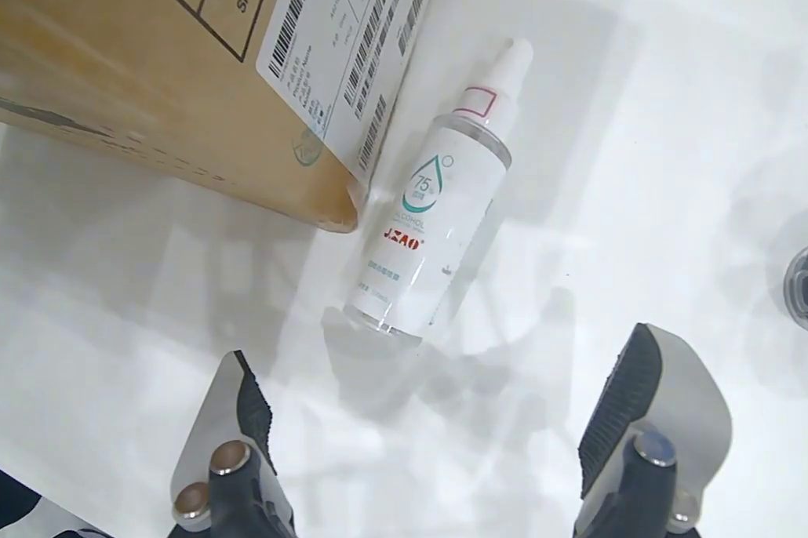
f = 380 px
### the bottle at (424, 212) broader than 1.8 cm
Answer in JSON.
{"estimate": true}

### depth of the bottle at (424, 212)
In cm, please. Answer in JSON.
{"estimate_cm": 16.0}

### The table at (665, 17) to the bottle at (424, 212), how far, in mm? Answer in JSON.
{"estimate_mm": 163}

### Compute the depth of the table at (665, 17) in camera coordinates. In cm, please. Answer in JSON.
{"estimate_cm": 18.3}

